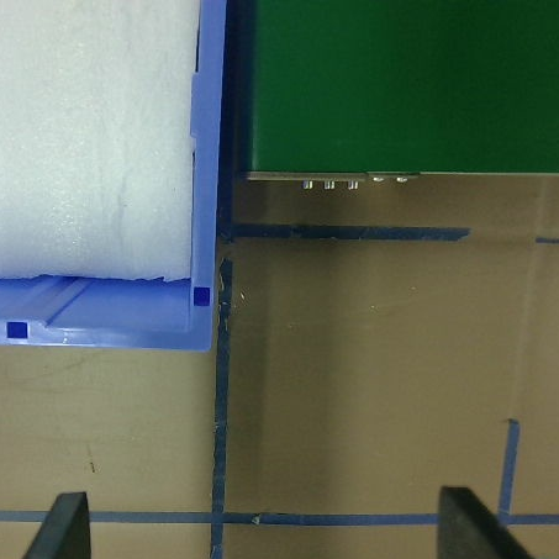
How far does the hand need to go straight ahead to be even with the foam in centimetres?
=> 23.6 centimeters
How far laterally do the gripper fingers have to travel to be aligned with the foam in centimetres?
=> 11.1 centimeters left
